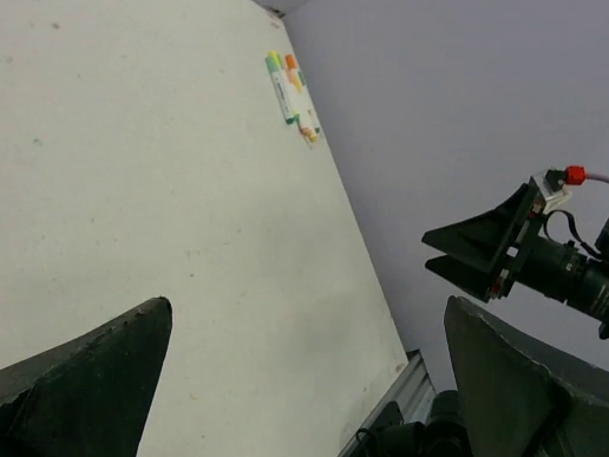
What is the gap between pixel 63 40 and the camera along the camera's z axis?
16.32 inches

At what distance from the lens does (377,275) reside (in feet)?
2.951

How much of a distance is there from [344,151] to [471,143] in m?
0.247

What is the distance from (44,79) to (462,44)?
2.224 feet

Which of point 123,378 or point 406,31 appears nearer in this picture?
point 123,378

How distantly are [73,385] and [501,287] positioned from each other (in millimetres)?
461

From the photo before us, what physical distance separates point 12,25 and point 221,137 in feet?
0.793

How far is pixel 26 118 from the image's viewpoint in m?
0.358

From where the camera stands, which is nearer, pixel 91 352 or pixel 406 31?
pixel 91 352

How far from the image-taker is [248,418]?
44.2 centimetres

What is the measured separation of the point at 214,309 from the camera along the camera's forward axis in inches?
17.98

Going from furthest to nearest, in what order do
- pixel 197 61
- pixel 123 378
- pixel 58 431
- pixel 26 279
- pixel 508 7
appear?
1. pixel 508 7
2. pixel 197 61
3. pixel 26 279
4. pixel 123 378
5. pixel 58 431

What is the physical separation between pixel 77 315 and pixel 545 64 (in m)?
0.772

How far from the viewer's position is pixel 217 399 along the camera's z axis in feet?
1.373

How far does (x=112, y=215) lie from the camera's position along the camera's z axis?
39.4 centimetres

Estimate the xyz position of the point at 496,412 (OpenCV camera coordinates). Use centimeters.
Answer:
(4.3, 4.1, 10.0)

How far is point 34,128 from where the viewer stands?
360 millimetres

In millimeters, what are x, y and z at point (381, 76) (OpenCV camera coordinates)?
(149, -293, 871)

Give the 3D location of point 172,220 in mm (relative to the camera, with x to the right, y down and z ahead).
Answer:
(-126, -8, 452)

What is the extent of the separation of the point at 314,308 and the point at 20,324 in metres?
0.374

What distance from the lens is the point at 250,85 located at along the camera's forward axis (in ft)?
2.271

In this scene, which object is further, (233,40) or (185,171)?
(233,40)

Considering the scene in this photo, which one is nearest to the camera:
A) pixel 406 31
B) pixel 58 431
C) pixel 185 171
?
pixel 58 431
